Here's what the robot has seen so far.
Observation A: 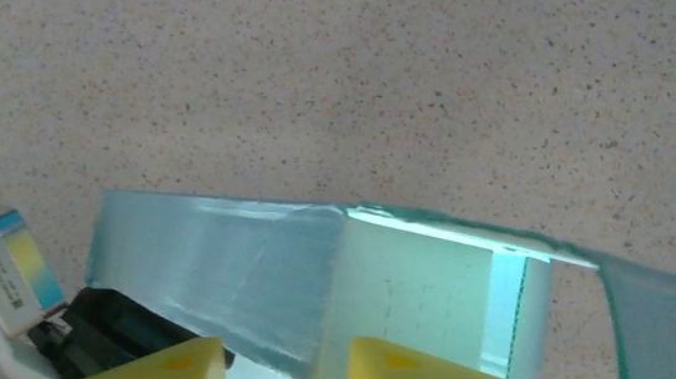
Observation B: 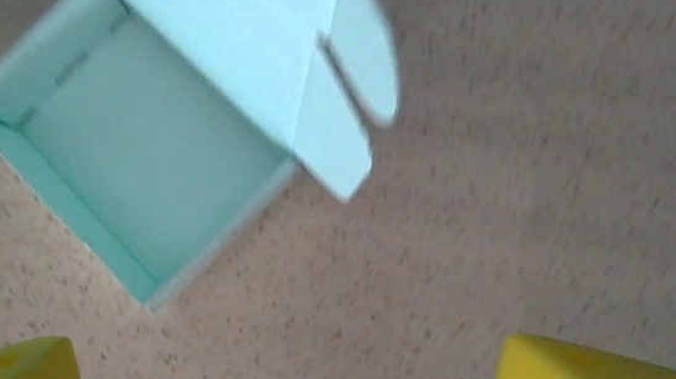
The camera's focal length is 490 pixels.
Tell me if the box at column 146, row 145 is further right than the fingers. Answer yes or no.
no
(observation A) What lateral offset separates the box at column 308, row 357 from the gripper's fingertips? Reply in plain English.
For the box at column 308, row 357: 0.2 in to the right.
